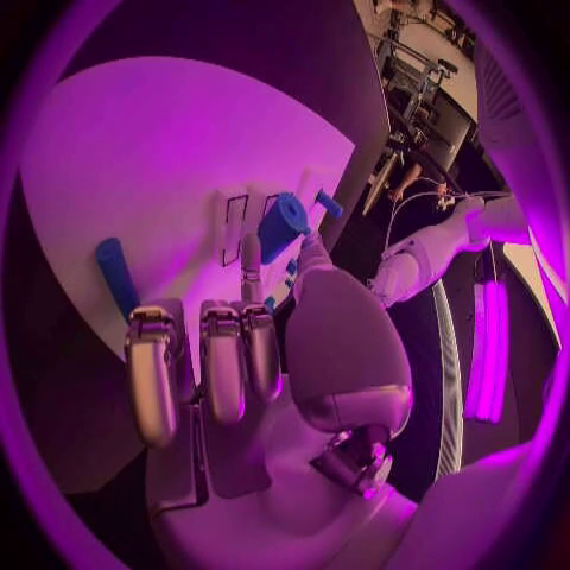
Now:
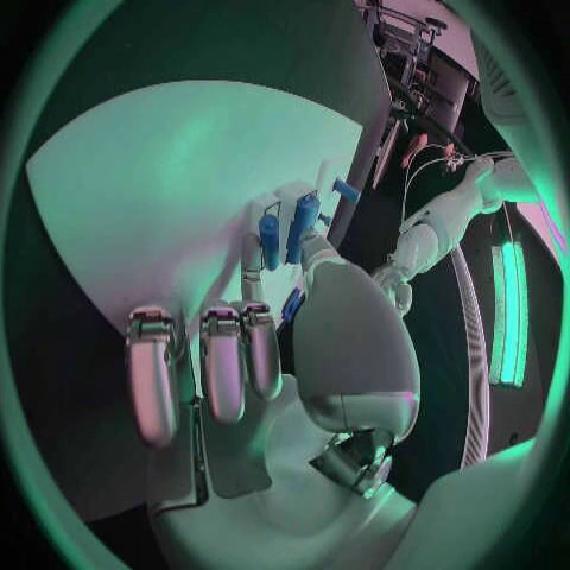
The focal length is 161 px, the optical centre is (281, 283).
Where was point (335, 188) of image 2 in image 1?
[318, 199]
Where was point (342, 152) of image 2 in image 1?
[330, 165]
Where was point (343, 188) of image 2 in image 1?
[329, 202]
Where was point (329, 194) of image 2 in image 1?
[312, 204]
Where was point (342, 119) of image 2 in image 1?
[333, 130]
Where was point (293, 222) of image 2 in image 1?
[263, 222]
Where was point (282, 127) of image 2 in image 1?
[260, 119]
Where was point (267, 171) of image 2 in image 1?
[239, 162]
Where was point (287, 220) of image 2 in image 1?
[257, 218]
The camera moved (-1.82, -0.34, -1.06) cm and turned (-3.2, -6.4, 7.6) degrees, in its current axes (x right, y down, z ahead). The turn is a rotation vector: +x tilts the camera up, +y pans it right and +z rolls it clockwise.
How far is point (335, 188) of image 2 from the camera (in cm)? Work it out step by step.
Same point in image 1: (318, 199)
Lens distortion: too large to triangulate
Depth ≈ 22.7 cm
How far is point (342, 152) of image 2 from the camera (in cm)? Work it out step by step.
Same point in image 1: (330, 165)
Lens distortion: too large to triangulate
Depth ≈ 20.7 cm
